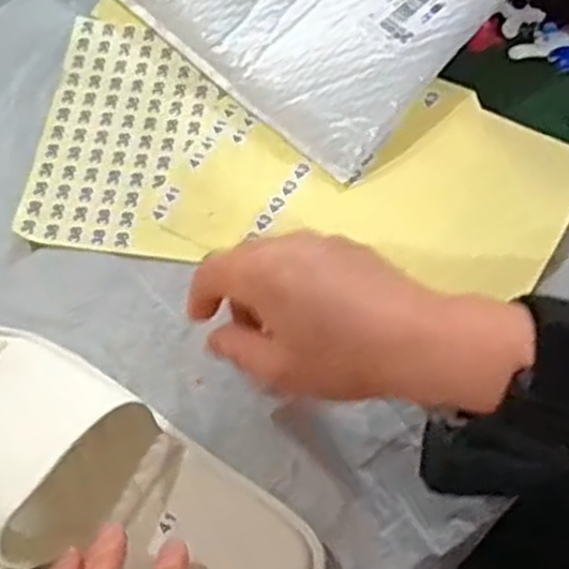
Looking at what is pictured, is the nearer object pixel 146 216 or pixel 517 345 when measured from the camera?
pixel 517 345

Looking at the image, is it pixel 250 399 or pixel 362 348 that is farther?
pixel 250 399

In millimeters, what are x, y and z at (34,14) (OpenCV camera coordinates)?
(-169, -183, 549)

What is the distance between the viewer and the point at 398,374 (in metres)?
0.348

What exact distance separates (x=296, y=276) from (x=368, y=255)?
0.136 feet

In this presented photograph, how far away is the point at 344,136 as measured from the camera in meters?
0.497

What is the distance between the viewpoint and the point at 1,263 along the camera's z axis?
0.474 m

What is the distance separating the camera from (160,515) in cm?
40.1

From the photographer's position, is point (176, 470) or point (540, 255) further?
point (540, 255)

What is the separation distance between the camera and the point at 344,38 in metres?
0.510

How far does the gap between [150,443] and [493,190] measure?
0.246 metres

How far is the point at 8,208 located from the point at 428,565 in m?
0.309

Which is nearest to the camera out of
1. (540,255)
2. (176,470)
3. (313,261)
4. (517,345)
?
(517,345)

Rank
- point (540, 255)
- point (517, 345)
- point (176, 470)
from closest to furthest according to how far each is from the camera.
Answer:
point (517, 345) < point (176, 470) < point (540, 255)

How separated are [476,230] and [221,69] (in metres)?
0.187

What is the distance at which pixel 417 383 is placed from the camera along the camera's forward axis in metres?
0.346

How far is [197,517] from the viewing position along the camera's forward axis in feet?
1.324

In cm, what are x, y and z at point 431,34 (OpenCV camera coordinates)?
(8.8, -15.1, 50.1)

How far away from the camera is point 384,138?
1.638ft

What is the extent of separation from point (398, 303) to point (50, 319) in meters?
0.205

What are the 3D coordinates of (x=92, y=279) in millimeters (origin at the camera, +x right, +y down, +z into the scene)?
(-110, -3, 468)

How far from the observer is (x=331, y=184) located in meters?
0.494
